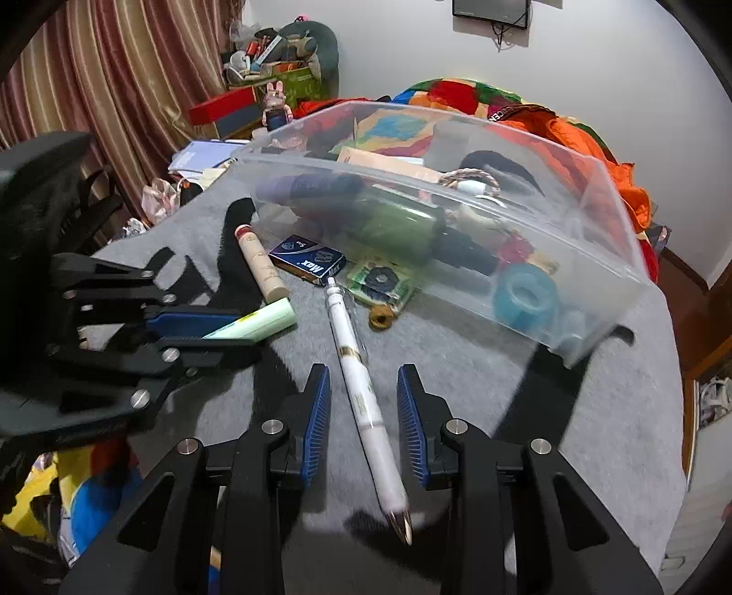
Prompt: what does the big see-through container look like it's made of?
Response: clear plastic

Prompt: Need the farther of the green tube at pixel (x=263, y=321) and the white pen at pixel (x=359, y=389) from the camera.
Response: The green tube

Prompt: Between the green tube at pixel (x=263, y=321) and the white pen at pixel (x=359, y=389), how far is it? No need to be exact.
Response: ~63 millimeters

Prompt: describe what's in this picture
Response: Black gripper fingers are positioned around a white pen on a grey and black surface, with a clear bin of assorted items and a few small objects behind it, and another black gripper at the left.

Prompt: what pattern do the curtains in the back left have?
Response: They have vertical stripes in reddish-brown and tan tones.

